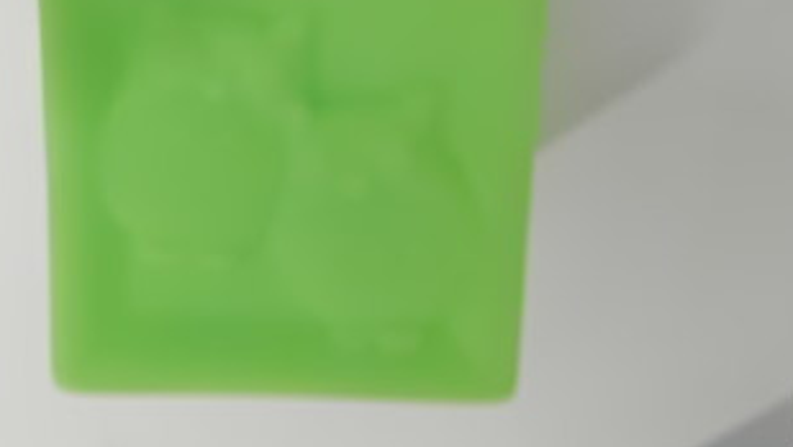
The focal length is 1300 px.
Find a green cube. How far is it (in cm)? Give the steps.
Position in the image: (296, 50)
Opposite edges: (48, 122), (535, 135)
Apparent span = √((535 - 48)² + (135 - 122)²) = 487 px
Actual span ≈ 5.3 cm
Depth = focal length · actual span / apparent span = 1300 · 5.3 / 487 = 14.1 cm
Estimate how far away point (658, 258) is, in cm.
20.5
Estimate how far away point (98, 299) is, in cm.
14.7
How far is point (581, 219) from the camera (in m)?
0.203
